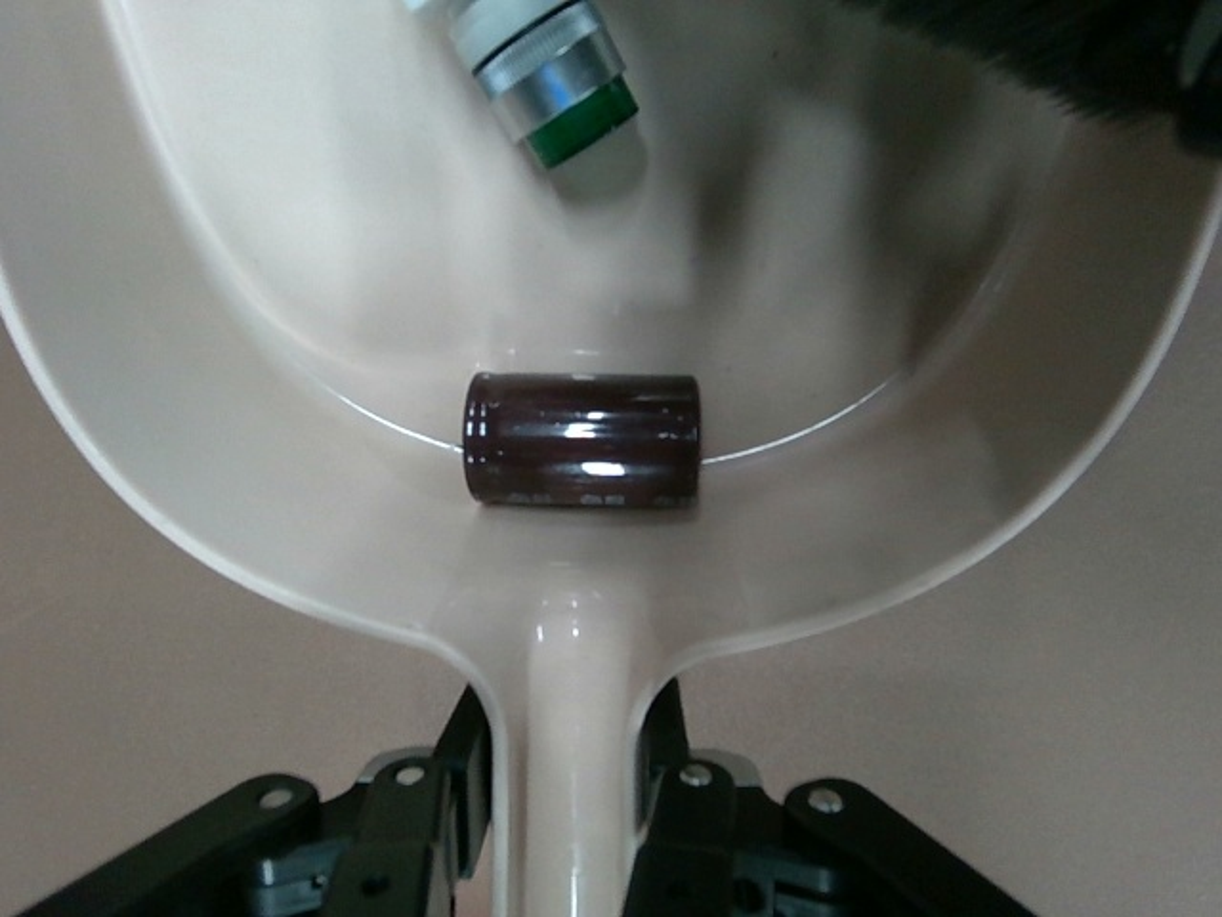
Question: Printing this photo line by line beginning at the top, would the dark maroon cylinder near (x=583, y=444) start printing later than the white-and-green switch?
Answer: yes

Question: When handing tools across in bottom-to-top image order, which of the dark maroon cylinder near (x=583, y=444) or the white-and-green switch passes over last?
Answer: the white-and-green switch

